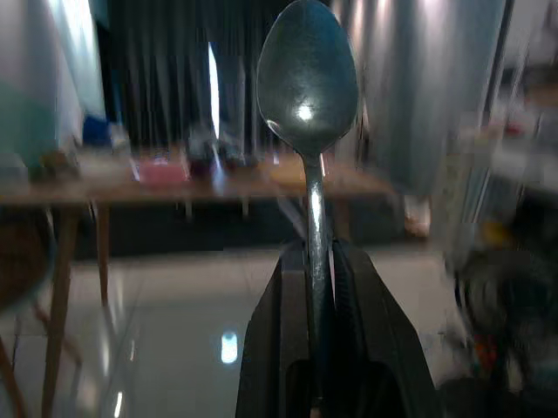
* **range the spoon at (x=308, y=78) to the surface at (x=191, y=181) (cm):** 97.4
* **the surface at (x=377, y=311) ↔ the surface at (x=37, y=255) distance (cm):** 117.9
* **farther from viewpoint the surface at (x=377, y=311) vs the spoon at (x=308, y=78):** spoon at (x=308, y=78)
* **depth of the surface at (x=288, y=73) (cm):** 12.1
